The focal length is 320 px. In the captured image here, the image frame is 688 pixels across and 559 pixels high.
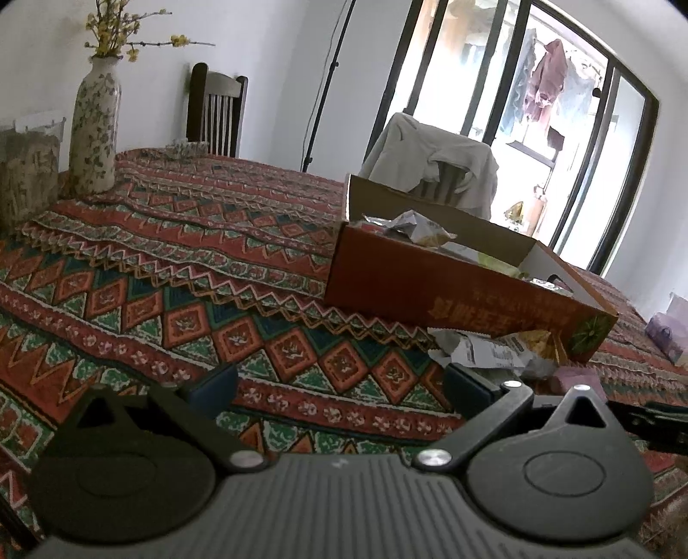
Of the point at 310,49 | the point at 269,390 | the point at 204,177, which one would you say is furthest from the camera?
the point at 310,49

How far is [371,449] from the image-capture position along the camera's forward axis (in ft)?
0.51

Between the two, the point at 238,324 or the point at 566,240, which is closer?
the point at 238,324

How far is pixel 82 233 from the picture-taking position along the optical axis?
0.807 feet

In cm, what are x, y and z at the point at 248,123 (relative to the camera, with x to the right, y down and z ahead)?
(-42.3, -74.1, 128.1)

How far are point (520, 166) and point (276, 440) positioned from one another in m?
4.16

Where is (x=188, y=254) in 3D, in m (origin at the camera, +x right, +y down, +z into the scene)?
(-0.141, -0.030, 0.270)

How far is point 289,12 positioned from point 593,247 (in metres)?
2.91

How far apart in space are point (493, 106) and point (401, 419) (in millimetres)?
2251

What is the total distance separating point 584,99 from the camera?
6.912 ft

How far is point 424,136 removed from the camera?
3.719 ft

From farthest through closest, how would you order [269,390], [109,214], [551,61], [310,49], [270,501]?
1. [551,61]
2. [310,49]
3. [109,214]
4. [269,390]
5. [270,501]

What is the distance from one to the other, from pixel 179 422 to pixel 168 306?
16.0 cm

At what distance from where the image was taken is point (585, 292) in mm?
326

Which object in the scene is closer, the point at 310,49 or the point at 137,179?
the point at 137,179

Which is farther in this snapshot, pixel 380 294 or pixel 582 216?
pixel 582 216

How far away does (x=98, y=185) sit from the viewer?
329mm

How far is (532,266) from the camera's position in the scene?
1.465 ft

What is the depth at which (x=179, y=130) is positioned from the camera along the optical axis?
2.351ft

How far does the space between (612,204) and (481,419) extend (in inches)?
123.44

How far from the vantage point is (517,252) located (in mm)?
467

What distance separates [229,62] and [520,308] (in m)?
1.10

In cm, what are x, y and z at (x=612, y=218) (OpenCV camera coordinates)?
(236.5, -59.6, 201.8)
